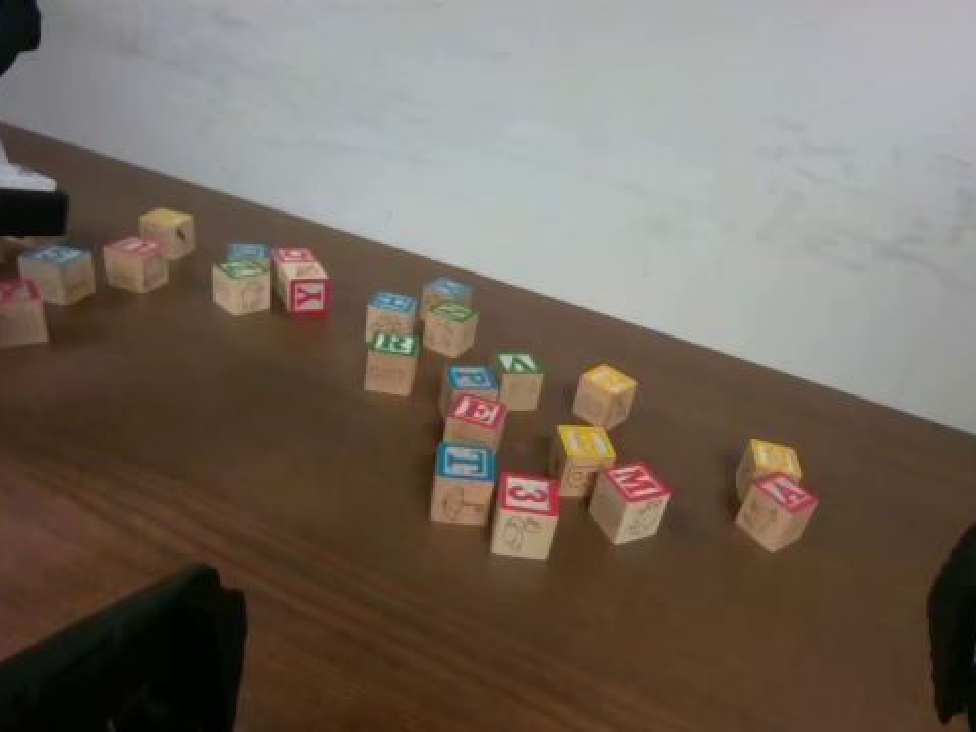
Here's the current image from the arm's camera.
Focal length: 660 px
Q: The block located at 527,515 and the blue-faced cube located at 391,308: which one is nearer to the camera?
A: The block
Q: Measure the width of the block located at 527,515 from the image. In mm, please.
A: 29 mm
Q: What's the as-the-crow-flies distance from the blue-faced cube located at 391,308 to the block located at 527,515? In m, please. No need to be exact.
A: 0.22 m
